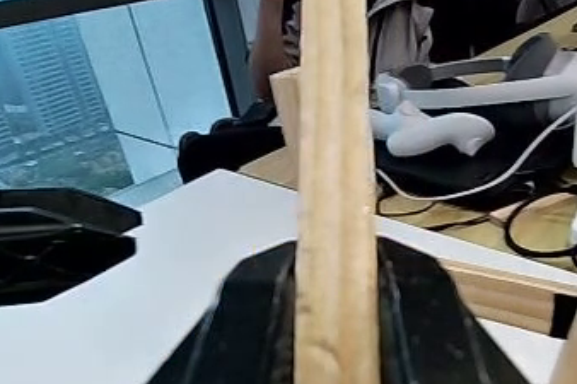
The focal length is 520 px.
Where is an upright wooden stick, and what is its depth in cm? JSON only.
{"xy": [335, 87], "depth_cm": 9.1}
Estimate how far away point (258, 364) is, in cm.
6.2
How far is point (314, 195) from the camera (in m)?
0.08
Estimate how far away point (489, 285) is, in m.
0.25
